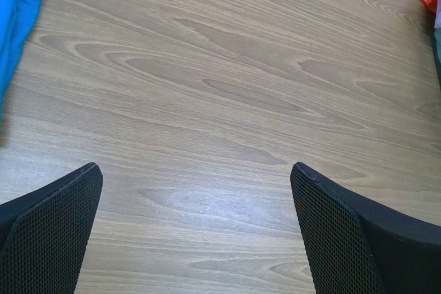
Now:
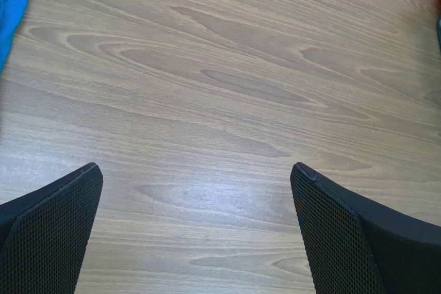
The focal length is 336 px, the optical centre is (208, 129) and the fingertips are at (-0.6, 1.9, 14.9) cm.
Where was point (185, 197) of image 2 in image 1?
[186, 202]
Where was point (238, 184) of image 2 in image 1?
[237, 190]
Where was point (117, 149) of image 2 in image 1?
[121, 153]
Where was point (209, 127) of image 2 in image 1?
[210, 134]
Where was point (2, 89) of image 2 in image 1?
[12, 94]
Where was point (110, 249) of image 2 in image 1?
[112, 251]
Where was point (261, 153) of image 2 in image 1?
[259, 160]
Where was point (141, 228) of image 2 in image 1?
[142, 231]
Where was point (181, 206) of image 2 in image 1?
[181, 210]
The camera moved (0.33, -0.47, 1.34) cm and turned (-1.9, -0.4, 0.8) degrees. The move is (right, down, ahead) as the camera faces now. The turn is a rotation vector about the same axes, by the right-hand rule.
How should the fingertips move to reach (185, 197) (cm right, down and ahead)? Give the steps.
Same point in image 1: (186, 202)
Lens distortion: small
Without the rotation = (186, 202) rotated by (1.9, 0.4, -0.8) degrees = (189, 191)
Parallax in y = 191 - 197 = -6 px, too small to triangulate
Estimated depth: about 36.2 cm
Right of the camera = (x - centre x) * depth / focal length = (185 - 208) * 36.2 / 336 = -2.5 cm
Down from the camera = (y - centre y) * depth / focal length = (197 - 129) * 36.2 / 336 = 7.3 cm
From the fingertips = (right, down, depth) - fingertips = (-2.5, 7.3, 36.2) - (-0.6, 1.9, 14.9) = (-1.9, 5.4, 21.3) cm
If I closed now, would that point be between the fingertips? no
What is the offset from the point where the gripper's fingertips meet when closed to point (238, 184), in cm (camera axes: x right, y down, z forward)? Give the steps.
Same point in image 1: (237, 190)
Lens distortion: small
Without the rotation = (237, 190) rotated by (1.9, 0.4, -0.8) degrees = (240, 178)
Parallax in y = 178 - 184 = -6 px, too small to triangulate
Estimated depth: about 38.8 cm
Right of the camera = (x - centre x) * depth / focal length = (238 - 208) * 38.8 / 336 = 3.5 cm
Down from the camera = (y - centre y) * depth / focal length = (184 - 129) * 38.8 / 336 = 6.4 cm
From the fingertips = (right, down, depth) - fingertips = (3.5, 6.4, 38.8) - (-0.6, 1.9, 14.9) = (4.1, 4.5, 23.9) cm
If I closed now, would that point be between the fingertips? no
